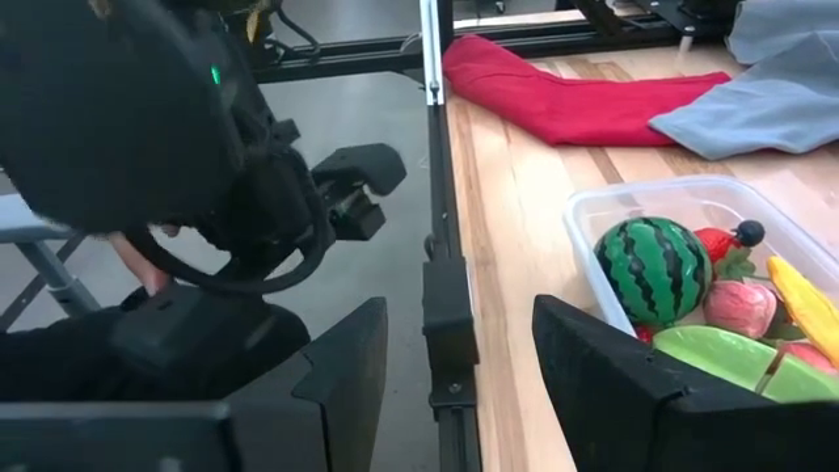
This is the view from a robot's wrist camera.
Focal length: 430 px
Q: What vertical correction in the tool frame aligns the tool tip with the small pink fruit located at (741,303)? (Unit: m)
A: 0.048 m down.
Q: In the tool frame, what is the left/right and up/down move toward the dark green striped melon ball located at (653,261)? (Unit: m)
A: 0.107 m to the right, 0.031 m down.
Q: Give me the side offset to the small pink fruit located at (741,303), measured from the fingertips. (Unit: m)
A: 0.149 m to the right.
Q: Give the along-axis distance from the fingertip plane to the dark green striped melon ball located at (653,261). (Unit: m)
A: 0.103 m.
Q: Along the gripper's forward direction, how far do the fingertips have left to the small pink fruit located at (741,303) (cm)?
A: 9.1 cm.
